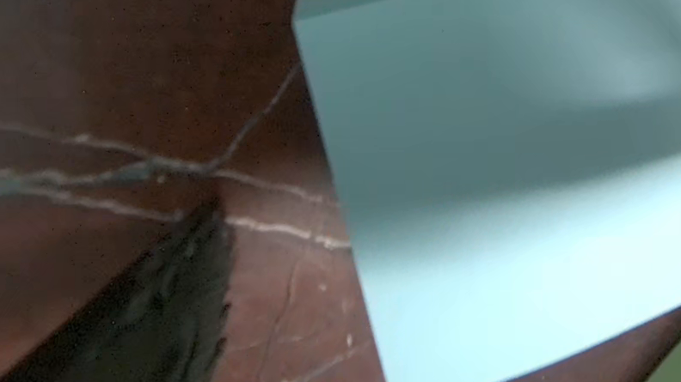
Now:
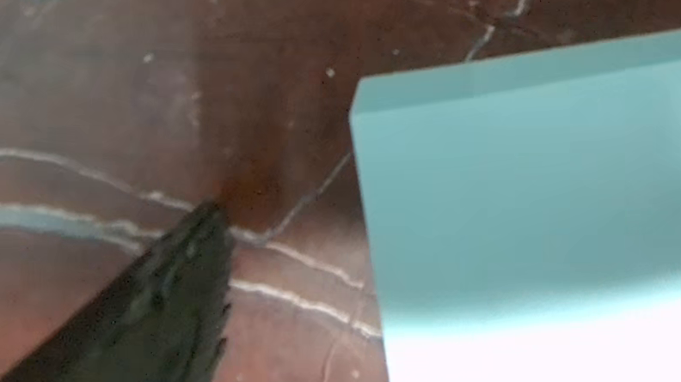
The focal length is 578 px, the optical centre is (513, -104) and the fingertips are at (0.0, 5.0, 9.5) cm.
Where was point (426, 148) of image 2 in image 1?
[377, 54]
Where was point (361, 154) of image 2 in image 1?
[306, 67]
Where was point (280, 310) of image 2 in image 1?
[236, 236]
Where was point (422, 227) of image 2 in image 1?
[383, 134]
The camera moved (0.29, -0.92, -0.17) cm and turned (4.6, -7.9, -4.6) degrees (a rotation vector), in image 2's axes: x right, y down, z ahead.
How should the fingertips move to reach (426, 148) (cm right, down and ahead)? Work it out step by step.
Same point in image 1: (377, 54)
Lens distortion: small, but non-square pixels can throw off triangulation
Depth by eye ≈ 8.6 cm
Right of the camera ≈ -1.3 cm
Down from the camera ≈ 3.5 cm
From the fingertips = (right, down, depth) - fingertips = (-1.3, 3.5, 8.6) - (0.0, 5.0, 9.5) = (-1.3, -1.5, -0.9) cm
Between the fingers? maybe
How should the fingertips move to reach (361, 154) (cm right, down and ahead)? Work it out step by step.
Same point in image 1: (306, 67)
Lens distortion: small, but non-square pixels can throw off triangulation
Depth by eye ≈ 8.6 cm
Right of the camera ≈ -2.3 cm
Down from the camera ≈ 3.6 cm
From the fingertips = (right, down, depth) - fingertips = (-2.3, 3.6, 8.6) - (0.0, 5.0, 9.5) = (-2.3, -1.4, -0.9) cm
Between the fingers? maybe
